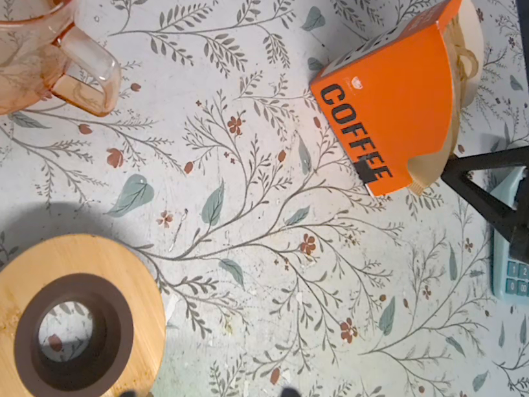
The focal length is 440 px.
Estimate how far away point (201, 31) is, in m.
0.322
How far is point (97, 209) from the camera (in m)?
0.264
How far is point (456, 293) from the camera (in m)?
0.436
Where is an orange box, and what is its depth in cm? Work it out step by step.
Pixel: (393, 92)
Opposite edges: (385, 35), (449, 153)
Apparent span = √((449 − 385)² + (153 − 35)²) = 134 px
Physical span ≈ 9.2 cm
Depth = focal length × physical span ÷ apparent span = 440 × 9.2 ÷ 134 = 30.2 cm
